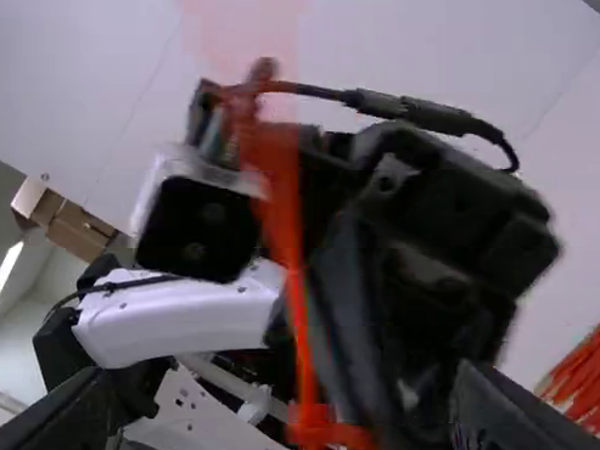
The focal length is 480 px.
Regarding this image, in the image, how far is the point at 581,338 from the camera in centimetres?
53.1

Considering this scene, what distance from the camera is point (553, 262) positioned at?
0.158 meters

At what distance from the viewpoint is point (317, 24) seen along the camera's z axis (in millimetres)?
778

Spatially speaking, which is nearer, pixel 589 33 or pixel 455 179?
pixel 455 179

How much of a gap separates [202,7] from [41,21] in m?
0.267

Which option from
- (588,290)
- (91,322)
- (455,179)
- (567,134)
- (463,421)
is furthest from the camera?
(567,134)

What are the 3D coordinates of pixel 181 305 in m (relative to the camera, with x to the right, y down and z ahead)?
(-0.080, 0.054, 0.319)

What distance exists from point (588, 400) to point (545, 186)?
13.82 inches

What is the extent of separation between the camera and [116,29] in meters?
0.764

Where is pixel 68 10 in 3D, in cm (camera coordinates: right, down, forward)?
(-37.8, -35.1, 75.1)

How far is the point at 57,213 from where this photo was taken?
267.5cm

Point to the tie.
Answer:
[279, 221]

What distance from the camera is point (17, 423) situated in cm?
6.8

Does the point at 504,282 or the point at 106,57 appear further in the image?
the point at 106,57

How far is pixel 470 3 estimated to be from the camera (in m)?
0.777

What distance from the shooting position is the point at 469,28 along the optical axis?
2.592 ft

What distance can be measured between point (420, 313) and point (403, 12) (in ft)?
2.419

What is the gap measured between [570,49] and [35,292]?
472.2 cm
